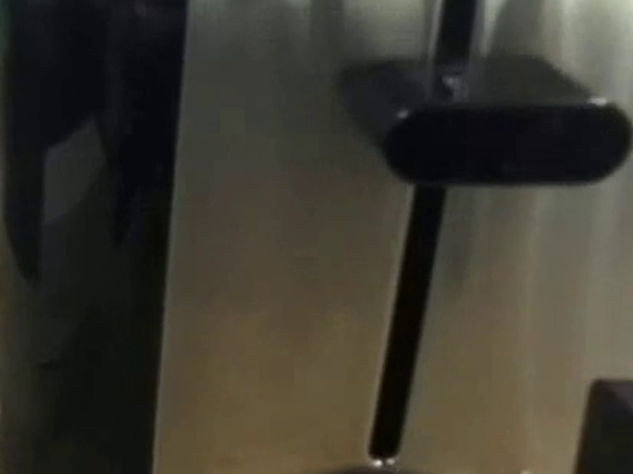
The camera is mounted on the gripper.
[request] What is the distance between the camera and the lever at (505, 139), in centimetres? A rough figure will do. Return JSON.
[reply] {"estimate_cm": 17}
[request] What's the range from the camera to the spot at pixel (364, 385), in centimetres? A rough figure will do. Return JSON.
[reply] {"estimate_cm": 21}
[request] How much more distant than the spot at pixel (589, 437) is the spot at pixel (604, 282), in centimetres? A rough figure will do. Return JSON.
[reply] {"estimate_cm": 4}
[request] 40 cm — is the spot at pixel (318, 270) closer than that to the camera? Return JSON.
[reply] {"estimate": true}
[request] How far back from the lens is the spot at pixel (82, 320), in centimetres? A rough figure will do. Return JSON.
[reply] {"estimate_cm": 20}
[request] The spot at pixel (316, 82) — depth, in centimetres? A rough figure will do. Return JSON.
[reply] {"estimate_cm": 18}
